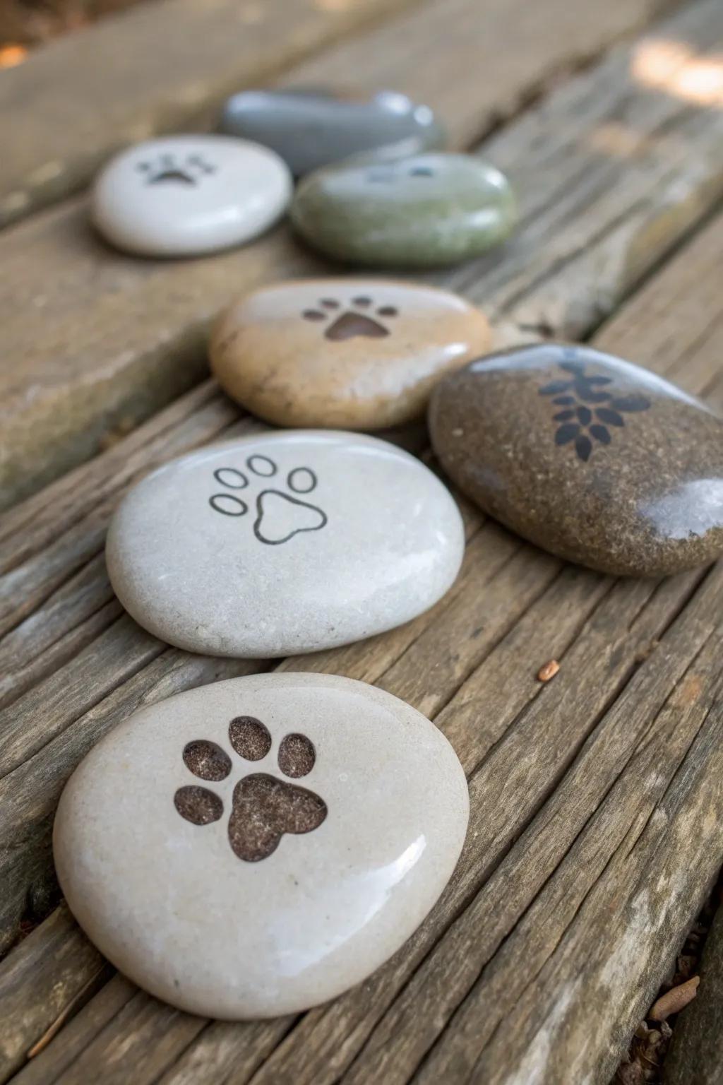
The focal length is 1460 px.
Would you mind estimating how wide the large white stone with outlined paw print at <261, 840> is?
The large white stone with outlined paw print at <261, 840> is roughly 0.065 m across.
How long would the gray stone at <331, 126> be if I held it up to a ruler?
End to end, the gray stone at <331, 126> spans about 0.063 m.
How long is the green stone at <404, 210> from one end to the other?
Lengthwise, the green stone at <404, 210> comes in at around 0.056 m.
